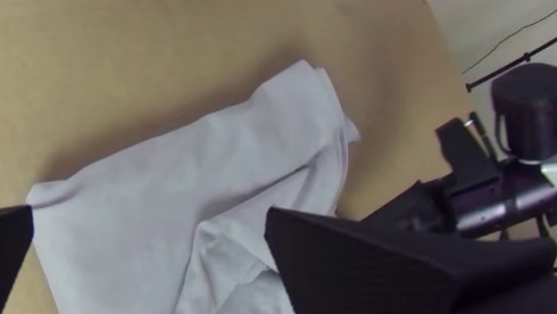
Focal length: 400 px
Estimate the camera's range to the spot at <297, 41>. [millimetres] Roughly is fine. Spell it out. four hundred eighty-four millimetres
Can you tell if the spot at <98, 280> is more than 160 millimetres away from the camera? yes
Estimate the distance between the camera and the spot at <277, 117>. [millimetres] Roughly is fine. Spell it out. four hundred thirty millimetres
How far does the spot at <377, 91> lie from the point of view of this shot (millimetres)? Roughly is fine. Spell it out. five hundred fifty-six millimetres
how far away is the spot at <265, 287> from the camera in this shot
[millimetres] Roughly is fine. Spell it out. three hundred sixty-two millimetres
